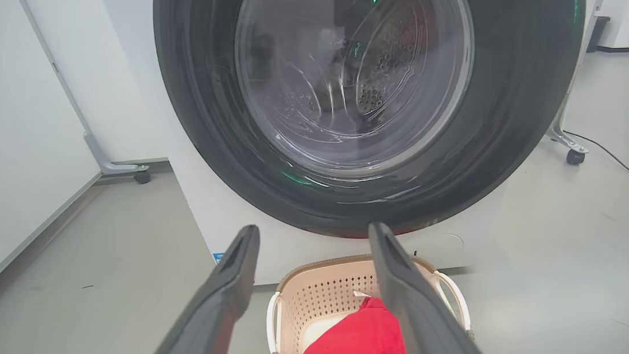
Question: Tell me if point (478, 303) is beyond 20cm from the camera.
Answer: Yes

Question: Give the 3D distance separating point (338, 346) and point (478, 303). (in centimetres) Number only.
Answer: 31.3

Question: Let me know whether point (297, 259) is farther from the camera than 30cm.
Answer: Yes

Question: What distance is there between point (297, 259) and point (298, 21) in centimetres? Number only.
Answer: 41.5

Question: Which of point (149, 240) and point (338, 346) is at the front, depth-wise?
Answer: point (338, 346)

Question: Looking at this photo, what's the depth of point (345, 115) in centimetres? Number only.
Answer: 44.6

Question: Give me the range from the camera to point (422, 160). (in centimetres) Number only.
Answer: 39.2

